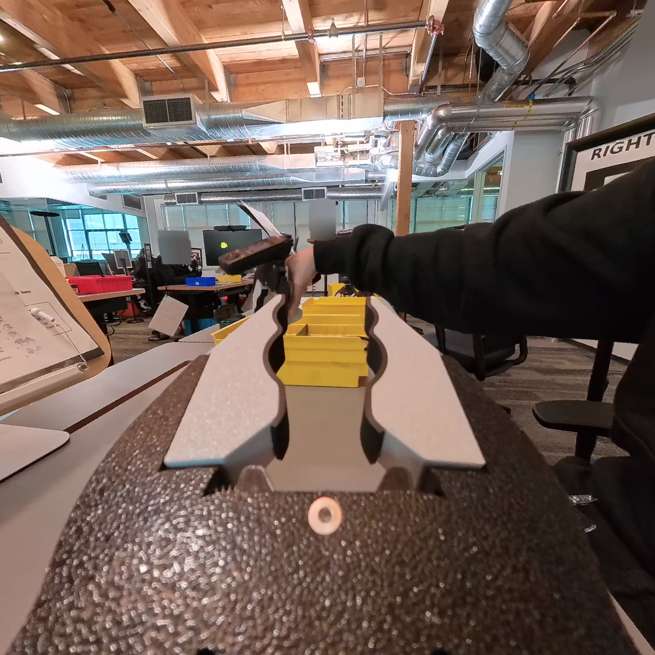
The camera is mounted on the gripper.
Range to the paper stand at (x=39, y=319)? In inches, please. Roughly 14 in
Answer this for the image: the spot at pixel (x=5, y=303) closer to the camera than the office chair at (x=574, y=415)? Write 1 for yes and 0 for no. 1
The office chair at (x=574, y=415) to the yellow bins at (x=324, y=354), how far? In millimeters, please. Roughly 442 mm
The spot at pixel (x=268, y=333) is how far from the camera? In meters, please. Roughly 0.10 m
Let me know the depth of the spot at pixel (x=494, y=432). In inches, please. Roughly 3 in
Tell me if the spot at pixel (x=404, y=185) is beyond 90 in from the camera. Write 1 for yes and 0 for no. 1
